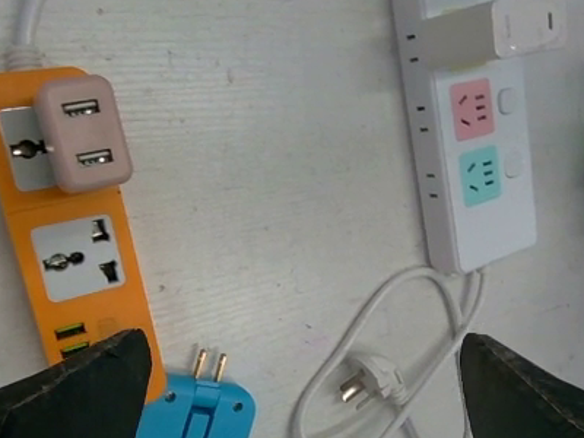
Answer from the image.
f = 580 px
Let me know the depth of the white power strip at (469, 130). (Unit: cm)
35.7 centimetres

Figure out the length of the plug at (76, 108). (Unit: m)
0.040 metres

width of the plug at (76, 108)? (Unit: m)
0.027 metres

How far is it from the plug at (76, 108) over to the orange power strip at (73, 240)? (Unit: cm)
6.9 centimetres

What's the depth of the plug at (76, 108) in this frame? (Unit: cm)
20.5 centimetres

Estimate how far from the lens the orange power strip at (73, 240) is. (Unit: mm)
253 millimetres

